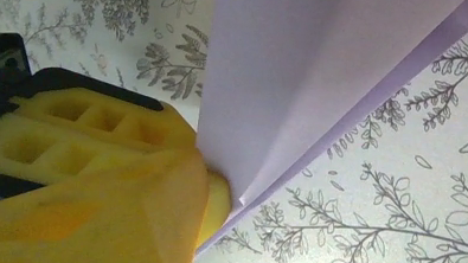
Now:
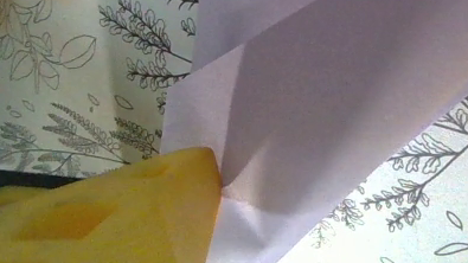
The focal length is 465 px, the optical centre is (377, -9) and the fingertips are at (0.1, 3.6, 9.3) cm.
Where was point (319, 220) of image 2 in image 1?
[370, 122]
